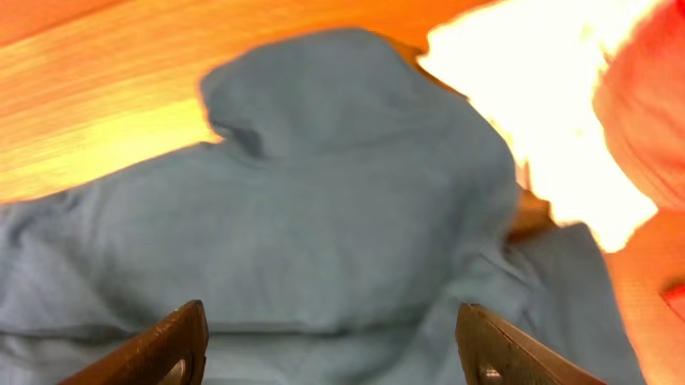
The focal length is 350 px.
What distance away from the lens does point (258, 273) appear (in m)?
0.333

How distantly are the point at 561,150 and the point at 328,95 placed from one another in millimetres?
199

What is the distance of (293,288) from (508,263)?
7.34 inches

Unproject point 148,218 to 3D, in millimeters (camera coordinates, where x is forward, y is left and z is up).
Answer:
(373, 206, -29)

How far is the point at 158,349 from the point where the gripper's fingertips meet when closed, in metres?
0.044

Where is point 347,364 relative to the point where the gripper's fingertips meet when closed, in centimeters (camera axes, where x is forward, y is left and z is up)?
(21.0, -0.8, -11.7)

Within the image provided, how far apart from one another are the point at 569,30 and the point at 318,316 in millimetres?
308

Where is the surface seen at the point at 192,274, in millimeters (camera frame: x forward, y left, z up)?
(353, 150, -84)

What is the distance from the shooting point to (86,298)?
388 mm

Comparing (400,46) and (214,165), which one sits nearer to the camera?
(400,46)

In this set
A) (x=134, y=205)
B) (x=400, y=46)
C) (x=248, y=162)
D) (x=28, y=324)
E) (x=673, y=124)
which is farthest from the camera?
(x=28, y=324)

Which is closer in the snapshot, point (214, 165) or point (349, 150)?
point (349, 150)

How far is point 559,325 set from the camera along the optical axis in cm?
26.3

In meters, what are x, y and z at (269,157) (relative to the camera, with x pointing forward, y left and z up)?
(0.339, 0.068, 0.033)

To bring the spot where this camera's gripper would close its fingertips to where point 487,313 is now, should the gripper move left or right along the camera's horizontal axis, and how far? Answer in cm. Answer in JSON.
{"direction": "right", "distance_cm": 3.6}

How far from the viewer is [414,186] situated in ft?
0.985

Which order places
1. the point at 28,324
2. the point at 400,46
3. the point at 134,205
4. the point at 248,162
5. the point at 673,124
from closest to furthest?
1. the point at 673,124
2. the point at 400,46
3. the point at 248,162
4. the point at 134,205
5. the point at 28,324

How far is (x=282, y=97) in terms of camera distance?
33.9 centimetres

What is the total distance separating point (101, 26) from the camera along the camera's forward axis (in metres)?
0.410

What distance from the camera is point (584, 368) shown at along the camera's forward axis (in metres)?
0.257

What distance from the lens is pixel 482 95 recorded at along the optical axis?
27.9 centimetres

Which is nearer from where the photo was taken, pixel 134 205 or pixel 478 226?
pixel 478 226

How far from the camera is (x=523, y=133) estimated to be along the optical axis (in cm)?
26.9

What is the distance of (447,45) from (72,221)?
44.6cm

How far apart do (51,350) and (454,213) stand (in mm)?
469

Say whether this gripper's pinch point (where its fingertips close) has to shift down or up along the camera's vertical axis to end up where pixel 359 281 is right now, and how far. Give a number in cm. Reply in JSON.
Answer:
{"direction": "down", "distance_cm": 4.5}

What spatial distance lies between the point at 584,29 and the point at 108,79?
475 millimetres
